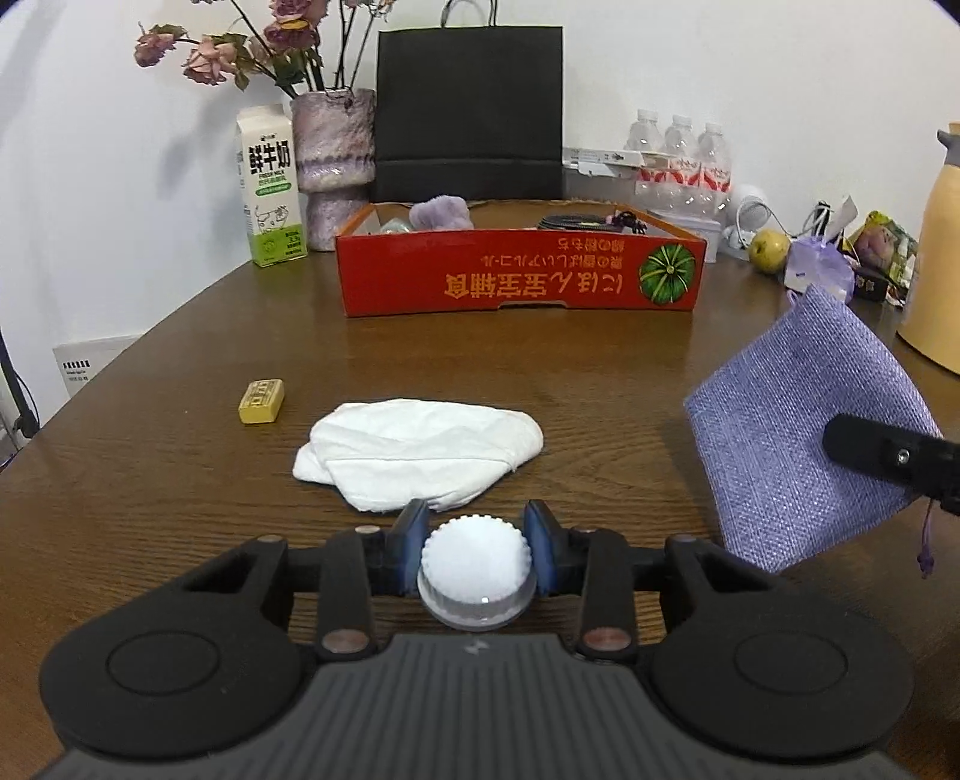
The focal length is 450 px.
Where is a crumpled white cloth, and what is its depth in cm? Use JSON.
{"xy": [420, 453], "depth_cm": 19.6}
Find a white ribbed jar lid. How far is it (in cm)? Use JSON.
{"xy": [474, 570], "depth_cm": 11.8}
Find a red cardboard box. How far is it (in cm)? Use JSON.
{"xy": [516, 279], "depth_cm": 36.2}
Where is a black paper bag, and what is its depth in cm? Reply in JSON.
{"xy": [468, 102], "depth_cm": 50.0}
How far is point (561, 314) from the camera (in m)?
0.373
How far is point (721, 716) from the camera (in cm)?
3.9
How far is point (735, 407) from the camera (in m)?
0.181
